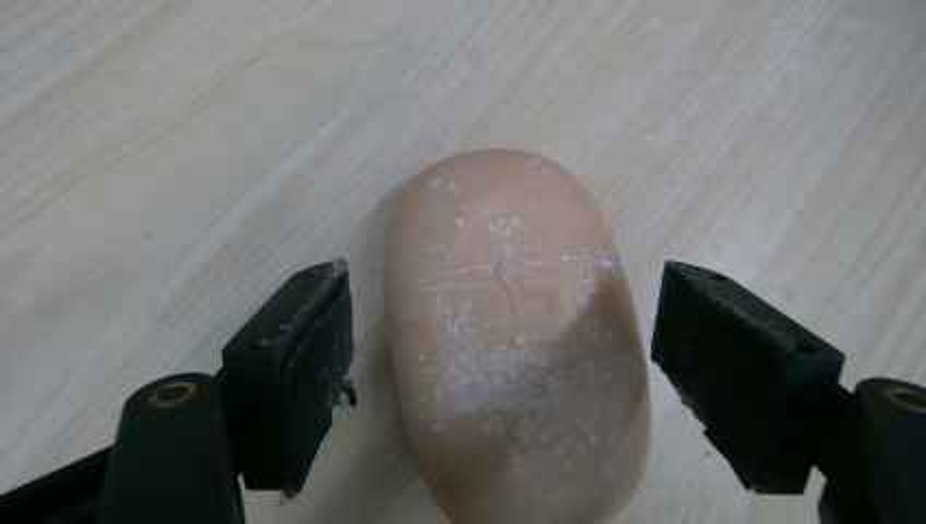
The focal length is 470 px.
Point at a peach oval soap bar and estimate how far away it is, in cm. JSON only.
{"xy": [516, 348], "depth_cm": 9.7}
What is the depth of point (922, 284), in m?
0.143
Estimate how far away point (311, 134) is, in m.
0.134
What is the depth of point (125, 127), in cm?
12.9
